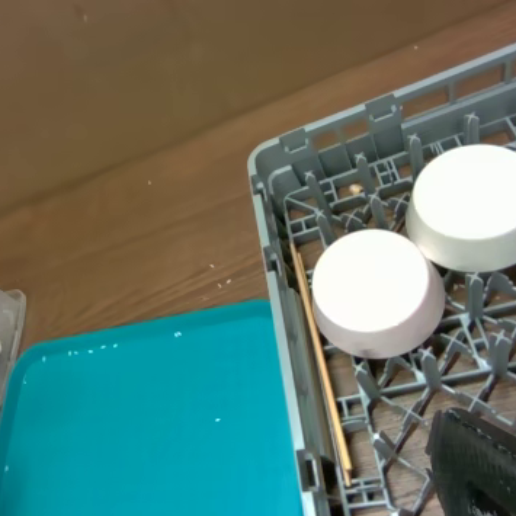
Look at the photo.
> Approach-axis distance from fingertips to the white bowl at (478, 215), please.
300 mm
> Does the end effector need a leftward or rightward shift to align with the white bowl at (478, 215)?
right
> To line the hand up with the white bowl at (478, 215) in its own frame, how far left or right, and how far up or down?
223 mm right and 57 mm down
